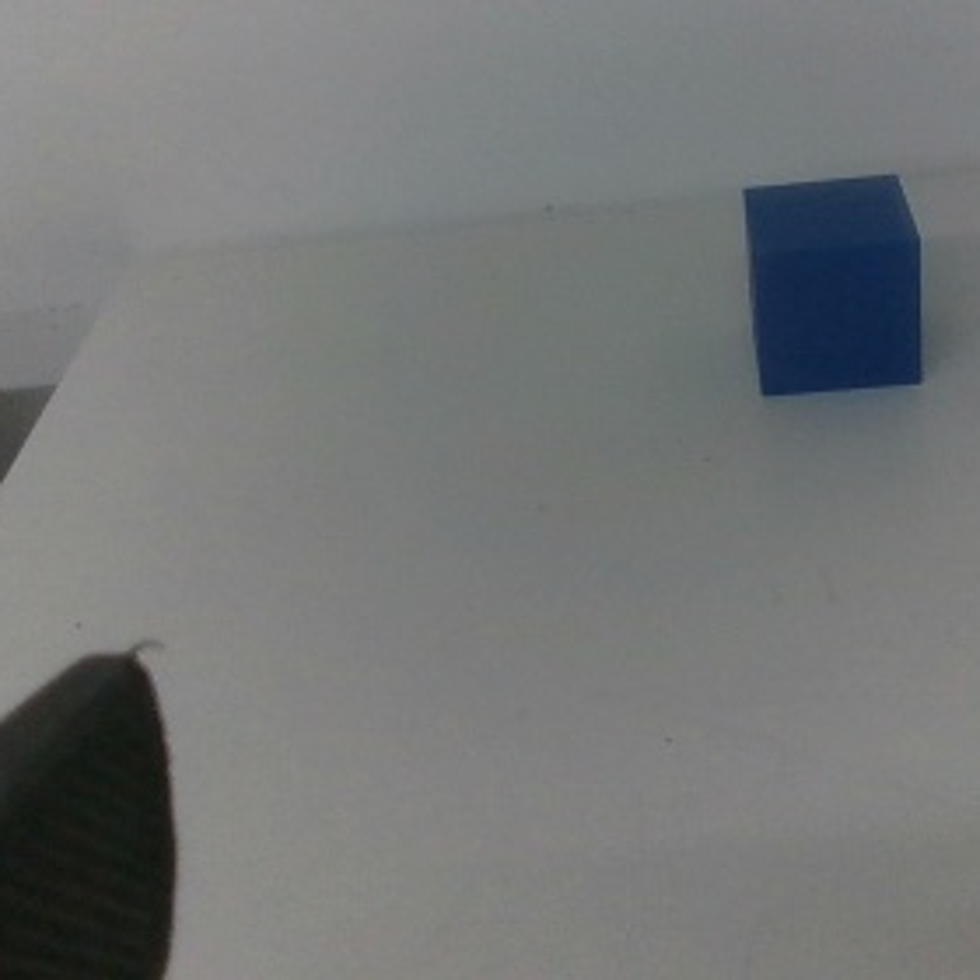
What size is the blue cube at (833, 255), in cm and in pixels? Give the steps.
Real span: about 6.6 cm
Edge pixels: (827, 184), (845, 386)
Span in the image = sqrt((845 - 827)^2 + (386 - 184)^2) = 203 px
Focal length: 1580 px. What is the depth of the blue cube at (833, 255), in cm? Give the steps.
Distance = focal length * real span / span in the image = 1580 * 6.6 / 203 = 51.4 cm
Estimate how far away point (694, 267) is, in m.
0.602
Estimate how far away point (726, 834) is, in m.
0.360
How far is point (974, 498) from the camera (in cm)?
45.6
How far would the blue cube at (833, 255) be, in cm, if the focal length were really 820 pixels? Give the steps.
Distance = focal length * real span / span in the image = 820 * 6.6 / 203 = 26.7 cm
